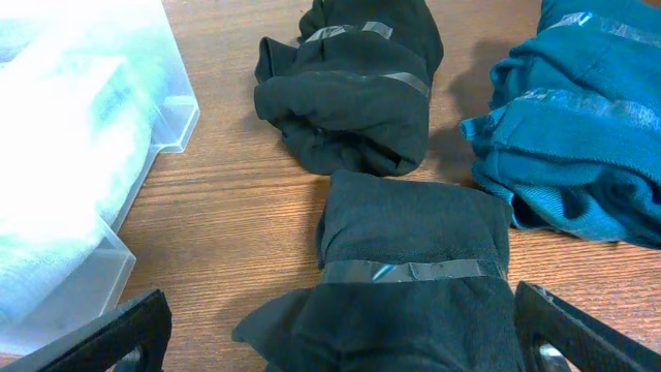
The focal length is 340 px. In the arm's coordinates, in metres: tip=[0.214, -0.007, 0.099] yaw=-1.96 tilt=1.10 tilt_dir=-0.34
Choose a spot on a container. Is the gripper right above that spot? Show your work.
Container: pixel (62, 155)
Going straight down, the gripper lands at: (340, 357)
Offset right in the picture ≈ -0.154 m
Offset up in the picture ≈ 0.097 m
Picture right, in the arm's axes = (cos(yaw), sin(yaw)) = (cos(-1.96), sin(-1.96)) = (-0.379, -0.925)
Picture up, in the arm's axes = (-sin(yaw), cos(yaw)) = (0.925, -0.379)
Move = offset right × picture right + offset up × picture up = -0.154 × (-0.379, -0.925) + 0.097 × (0.925, -0.379) = (0.148, 0.106) m
Target = tip + move = (0.214, -0.007) + (0.148, 0.106) = (0.362, 0.099) m
Length of the move = √(0.148² + 0.106²) = 0.182 m
Lined up (within 0.02 m)? 0.182 ≥ 0.02, so no
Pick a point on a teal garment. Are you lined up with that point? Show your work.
Teal garment: pixel (578, 123)
Going straight down, the gripper lands at: (340, 357)
Offset right in the picture ≈ 0.136 m
Offset up in the picture ≈ 0.113 m
Picture right, in the arm's axes = (cos(yaw), sin(yaw)) = (cos(-1.96), sin(-1.96)) = (-0.379, -0.925)
Picture up, in the arm's axes = (-sin(yaw), cos(yaw)) = (0.925, -0.379)
Move = offset right × picture right + offset up × picture up = 0.136 × (-0.379, -0.925) + 0.113 × (0.925, -0.379) = (0.053, -0.169) m
Target = tip + move = (0.214, -0.007) + (0.053, -0.169) = (0.267, -0.176) m
Length of the move = √(0.053² + (-0.169)²) = 0.177 m
Lined up (within 0.02 m)? 0.177 ≥ 0.02, so no
